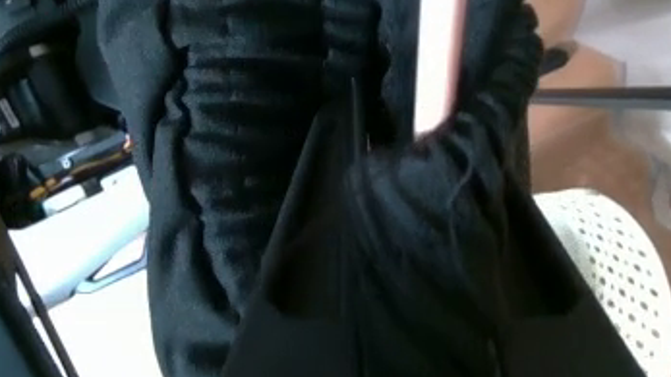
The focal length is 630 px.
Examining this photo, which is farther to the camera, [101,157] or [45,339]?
[101,157]

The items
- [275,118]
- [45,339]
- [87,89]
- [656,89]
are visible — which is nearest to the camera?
[275,118]

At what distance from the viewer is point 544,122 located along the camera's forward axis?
1235 millimetres

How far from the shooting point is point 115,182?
2.896 ft

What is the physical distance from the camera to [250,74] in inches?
6.14

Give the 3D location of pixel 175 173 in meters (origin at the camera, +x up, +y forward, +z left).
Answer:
(0.004, 0.157, 0.041)

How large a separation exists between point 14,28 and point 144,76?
0.842 metres

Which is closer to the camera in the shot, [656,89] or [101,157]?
[656,89]

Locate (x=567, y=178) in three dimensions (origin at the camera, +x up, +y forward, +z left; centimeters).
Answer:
(2.1, 125.7, -47.3)

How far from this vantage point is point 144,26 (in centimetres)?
16.0

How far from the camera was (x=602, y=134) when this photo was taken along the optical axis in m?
1.244

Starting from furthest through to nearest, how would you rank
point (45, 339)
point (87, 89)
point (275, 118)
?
point (87, 89) > point (45, 339) > point (275, 118)

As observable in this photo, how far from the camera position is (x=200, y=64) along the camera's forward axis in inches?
6.14

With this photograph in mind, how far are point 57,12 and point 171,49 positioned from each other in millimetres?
829

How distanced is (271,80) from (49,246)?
0.807 metres

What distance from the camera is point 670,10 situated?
101.7 centimetres

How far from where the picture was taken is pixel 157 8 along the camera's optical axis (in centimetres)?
15.9

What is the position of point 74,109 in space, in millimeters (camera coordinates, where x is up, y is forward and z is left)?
(119, 918, 389)

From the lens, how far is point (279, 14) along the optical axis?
0.517 ft

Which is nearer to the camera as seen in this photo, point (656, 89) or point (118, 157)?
point (656, 89)

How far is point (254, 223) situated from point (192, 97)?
36mm

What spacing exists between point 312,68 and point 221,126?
2.8cm

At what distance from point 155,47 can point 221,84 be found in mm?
21
